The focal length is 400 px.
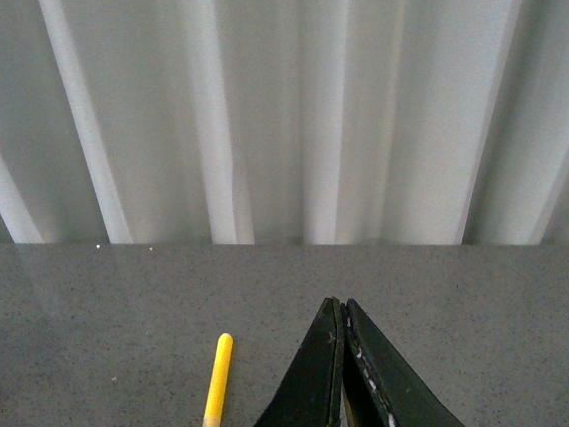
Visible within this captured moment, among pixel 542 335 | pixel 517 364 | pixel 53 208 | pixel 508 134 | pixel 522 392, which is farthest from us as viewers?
pixel 53 208

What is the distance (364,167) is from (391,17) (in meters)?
0.19

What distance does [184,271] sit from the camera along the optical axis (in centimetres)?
54.9

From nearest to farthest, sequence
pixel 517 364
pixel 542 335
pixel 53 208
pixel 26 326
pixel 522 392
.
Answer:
1. pixel 522 392
2. pixel 517 364
3. pixel 542 335
4. pixel 26 326
5. pixel 53 208

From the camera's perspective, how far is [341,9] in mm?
422

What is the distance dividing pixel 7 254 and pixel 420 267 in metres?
0.59

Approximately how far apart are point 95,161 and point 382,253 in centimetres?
41.0

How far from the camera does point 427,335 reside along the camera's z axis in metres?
0.44

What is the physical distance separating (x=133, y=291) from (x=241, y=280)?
138 mm

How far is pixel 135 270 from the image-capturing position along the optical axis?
1.817ft

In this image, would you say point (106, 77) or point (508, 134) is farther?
point (508, 134)

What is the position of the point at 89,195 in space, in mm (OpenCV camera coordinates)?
(-301, -28, 628)

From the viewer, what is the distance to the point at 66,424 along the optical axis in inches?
14.34

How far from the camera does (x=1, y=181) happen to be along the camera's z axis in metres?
0.56

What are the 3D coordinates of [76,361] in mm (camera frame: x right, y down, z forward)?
(-219, 156, 423)

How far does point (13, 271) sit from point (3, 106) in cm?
22.0

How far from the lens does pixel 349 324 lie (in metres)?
0.09

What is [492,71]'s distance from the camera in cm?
43.6

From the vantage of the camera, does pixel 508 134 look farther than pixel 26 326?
Yes

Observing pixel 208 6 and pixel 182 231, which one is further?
pixel 182 231

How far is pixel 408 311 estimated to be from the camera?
0.47 meters

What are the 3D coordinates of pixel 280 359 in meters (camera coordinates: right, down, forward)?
(-0.003, 0.153, 0.416)

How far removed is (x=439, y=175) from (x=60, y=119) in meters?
0.53
